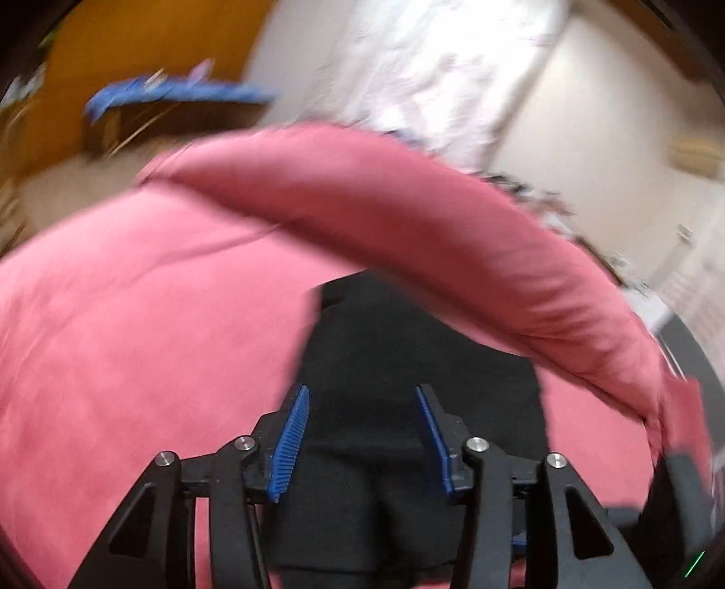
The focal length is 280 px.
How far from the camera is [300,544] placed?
12.1 centimetres

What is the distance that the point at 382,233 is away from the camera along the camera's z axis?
0.405 m

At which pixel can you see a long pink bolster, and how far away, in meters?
(431, 236), 0.387 meters

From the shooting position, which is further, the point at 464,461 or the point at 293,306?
the point at 293,306

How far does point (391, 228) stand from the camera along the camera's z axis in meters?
0.395

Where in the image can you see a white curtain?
(444,68)

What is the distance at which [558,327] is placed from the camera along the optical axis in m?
0.425

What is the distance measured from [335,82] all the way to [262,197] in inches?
92.22

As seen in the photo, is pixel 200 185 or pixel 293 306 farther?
pixel 200 185

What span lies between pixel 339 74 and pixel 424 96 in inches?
33.44

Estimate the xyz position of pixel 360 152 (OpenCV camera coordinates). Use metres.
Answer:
(0.001, -0.237, 0.364)

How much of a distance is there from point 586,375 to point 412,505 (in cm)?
59.2

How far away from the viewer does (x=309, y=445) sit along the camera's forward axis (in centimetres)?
16.2

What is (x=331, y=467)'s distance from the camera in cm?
15.8

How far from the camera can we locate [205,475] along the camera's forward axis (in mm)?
69

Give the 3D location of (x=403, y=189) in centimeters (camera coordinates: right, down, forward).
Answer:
(6.1, -17.5, 36.3)

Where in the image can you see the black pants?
[408,362]

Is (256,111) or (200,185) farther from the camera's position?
(256,111)

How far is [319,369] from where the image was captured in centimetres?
18.9

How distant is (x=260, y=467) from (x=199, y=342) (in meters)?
0.208
